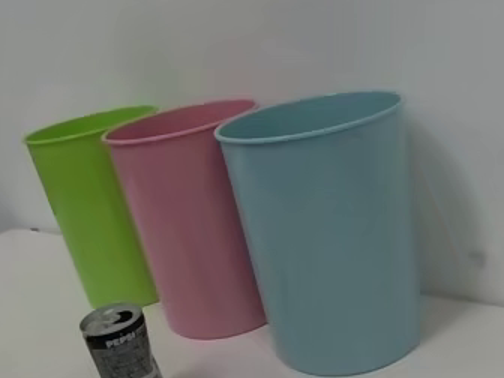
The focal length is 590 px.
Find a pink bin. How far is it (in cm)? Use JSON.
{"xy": [176, 182], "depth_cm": 55.4}
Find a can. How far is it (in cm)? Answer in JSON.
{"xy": [119, 342], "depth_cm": 47.2}
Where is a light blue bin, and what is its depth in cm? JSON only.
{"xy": [326, 212], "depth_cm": 46.1}
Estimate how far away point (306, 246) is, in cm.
47.8
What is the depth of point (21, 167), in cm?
103.7
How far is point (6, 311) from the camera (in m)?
0.80
